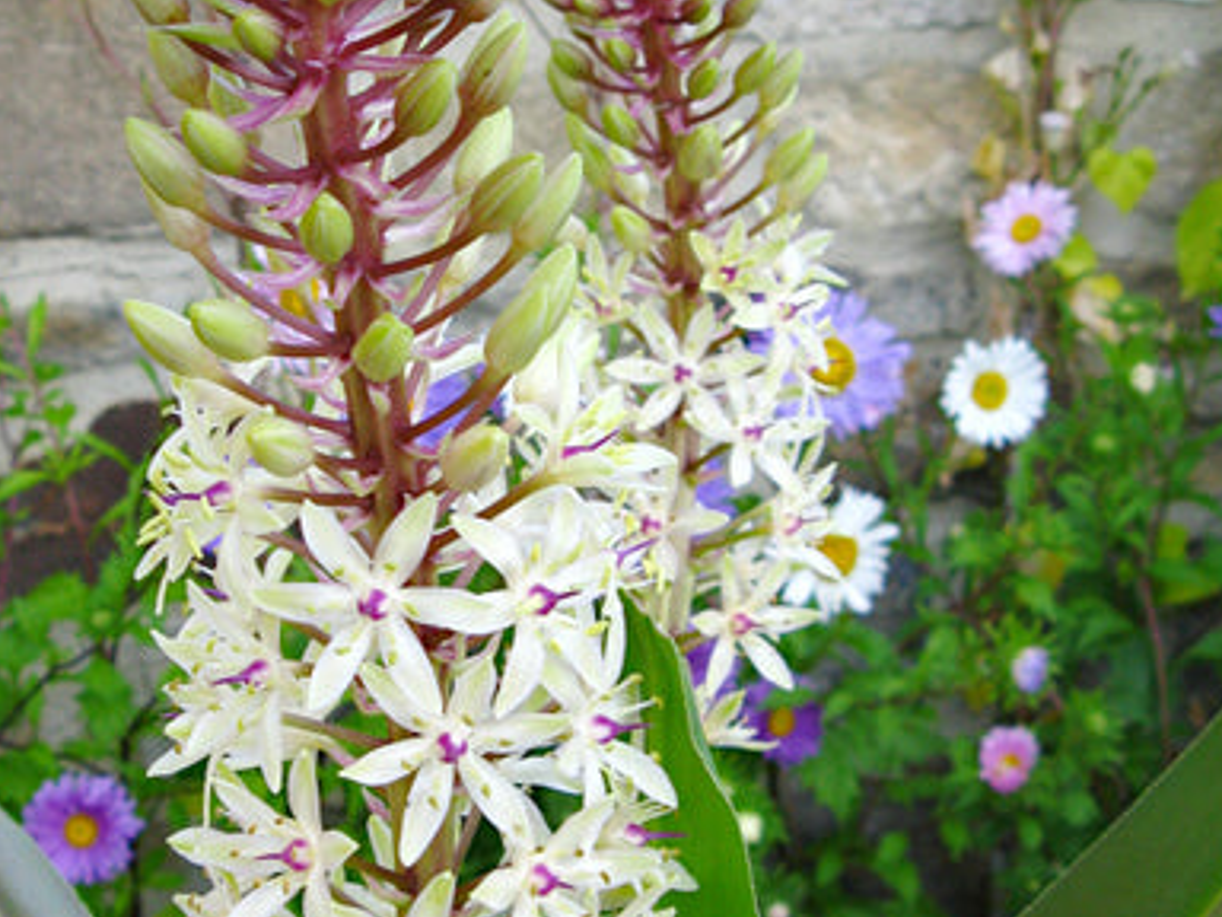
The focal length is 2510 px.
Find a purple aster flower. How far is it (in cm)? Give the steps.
Location: (860, 367)
Edges: (854, 294), (860, 431)
Size in pixels = √((860 − 854)² + (431 − 294)²) = 137 px
Actual size ≈ 4.7 cm
Distance from the camera = focal length × actual size / size in pixels = 2510 × 4.7 / 137 = 86.1 cm
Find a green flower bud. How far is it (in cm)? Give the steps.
Location: (533, 313)
Edges: (494, 374), (574, 249)
Size in pixels = √((574 − 494)² + (374 − 249)²) = 148 px
Actual size ≈ 2.7 cm
Distance from the camera = focal length × actual size / size in pixels = 2510 × 2.7 / 148 = 45.8 cm
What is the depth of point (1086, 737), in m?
0.896
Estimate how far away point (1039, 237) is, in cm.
93.8
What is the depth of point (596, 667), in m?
0.451
